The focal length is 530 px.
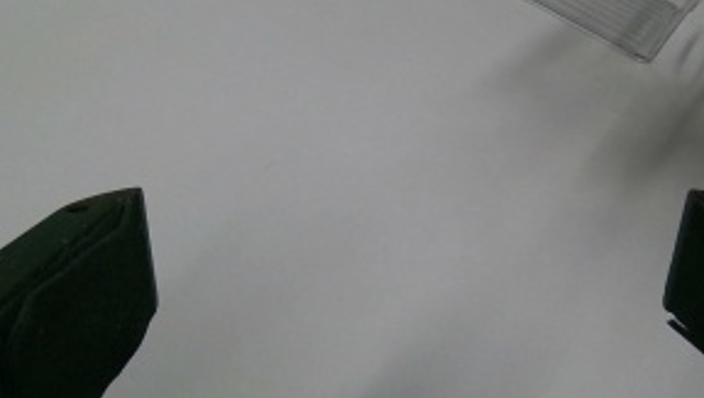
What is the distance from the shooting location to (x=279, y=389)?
0.536 ft

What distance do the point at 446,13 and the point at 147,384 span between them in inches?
10.19

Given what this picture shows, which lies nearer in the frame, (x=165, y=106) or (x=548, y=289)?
(x=548, y=289)

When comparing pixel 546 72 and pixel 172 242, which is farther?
pixel 546 72

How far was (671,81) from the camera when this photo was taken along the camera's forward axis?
315 millimetres

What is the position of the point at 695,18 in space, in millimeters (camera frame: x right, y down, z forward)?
(251, -132, 375)

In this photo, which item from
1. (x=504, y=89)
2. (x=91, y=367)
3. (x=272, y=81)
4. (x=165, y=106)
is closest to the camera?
(x=91, y=367)

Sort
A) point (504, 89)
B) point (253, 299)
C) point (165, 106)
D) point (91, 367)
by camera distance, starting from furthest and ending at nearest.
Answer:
point (504, 89)
point (165, 106)
point (253, 299)
point (91, 367)

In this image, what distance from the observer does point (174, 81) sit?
24.2 cm

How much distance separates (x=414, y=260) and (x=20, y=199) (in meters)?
0.143

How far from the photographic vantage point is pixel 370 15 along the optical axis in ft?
0.990

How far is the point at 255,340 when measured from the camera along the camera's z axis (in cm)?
17.2

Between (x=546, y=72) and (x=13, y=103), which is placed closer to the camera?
(x=13, y=103)

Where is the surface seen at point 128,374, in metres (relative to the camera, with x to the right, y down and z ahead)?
(-0.066, 0.052, 0.159)

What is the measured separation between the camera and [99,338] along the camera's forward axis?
7.5 cm

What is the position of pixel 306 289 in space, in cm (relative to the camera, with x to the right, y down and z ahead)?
(-1.6, 3.2, 18.7)

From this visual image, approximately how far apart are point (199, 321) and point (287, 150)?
0.084 m

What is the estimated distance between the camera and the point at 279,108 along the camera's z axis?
242 millimetres

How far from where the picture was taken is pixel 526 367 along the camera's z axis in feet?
0.594

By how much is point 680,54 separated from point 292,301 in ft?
1.021

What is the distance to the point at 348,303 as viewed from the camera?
186mm

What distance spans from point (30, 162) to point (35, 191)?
0.015m

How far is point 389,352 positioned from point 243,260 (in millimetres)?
61
